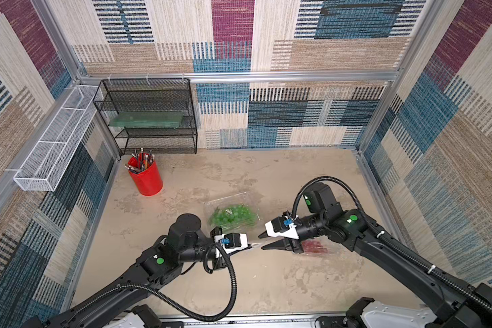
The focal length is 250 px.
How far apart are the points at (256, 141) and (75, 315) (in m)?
0.986
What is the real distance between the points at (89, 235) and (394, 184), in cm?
124.7
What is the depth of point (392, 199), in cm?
105.8
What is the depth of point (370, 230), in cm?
52.7
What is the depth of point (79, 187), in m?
0.963
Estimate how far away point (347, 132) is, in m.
1.209
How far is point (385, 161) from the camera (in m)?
1.094
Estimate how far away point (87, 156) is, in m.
1.029
